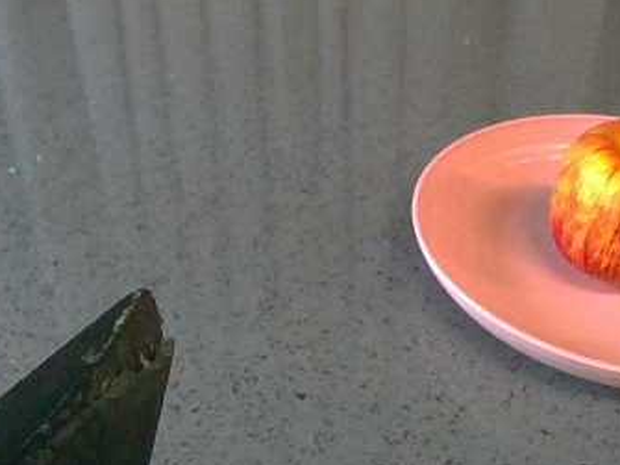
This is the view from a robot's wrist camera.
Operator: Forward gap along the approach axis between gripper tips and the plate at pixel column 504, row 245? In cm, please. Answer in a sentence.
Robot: In the pointing direction, the distance still to close between the jaws and the plate at pixel column 504, row 245 is 20.7 cm.
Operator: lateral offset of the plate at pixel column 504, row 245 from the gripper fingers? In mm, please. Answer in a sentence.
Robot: Taken left-right from the claw, the plate at pixel column 504, row 245 is located 46 mm right.
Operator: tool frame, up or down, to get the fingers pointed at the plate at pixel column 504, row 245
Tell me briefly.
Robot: It's down in the gripper's frame.
